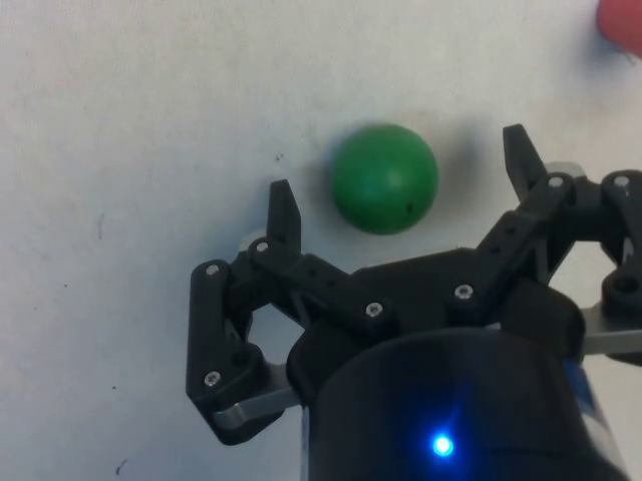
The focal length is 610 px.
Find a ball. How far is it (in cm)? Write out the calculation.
Position in the image: (383, 177)
Opposite edges: (329, 179), (438, 179)
Size in the image = 438 - 329 = 109 px
True size ≈ 4.2 cm
Distance = focal length × true size / size in the image = 610 × 4.2 / 109 = 23.5 cm
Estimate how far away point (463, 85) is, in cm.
24.7
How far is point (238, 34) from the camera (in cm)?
22.2
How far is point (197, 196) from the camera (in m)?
0.26
